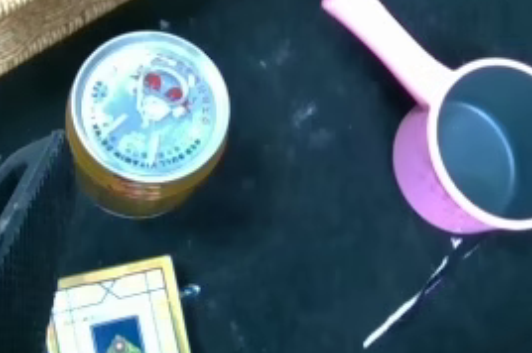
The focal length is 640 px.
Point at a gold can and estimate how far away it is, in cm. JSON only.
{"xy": [149, 108], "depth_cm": 24.4}
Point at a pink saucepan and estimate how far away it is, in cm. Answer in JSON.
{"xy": [477, 131], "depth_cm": 36.7}
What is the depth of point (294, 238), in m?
0.333
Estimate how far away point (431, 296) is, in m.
0.346
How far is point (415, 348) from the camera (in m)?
0.337
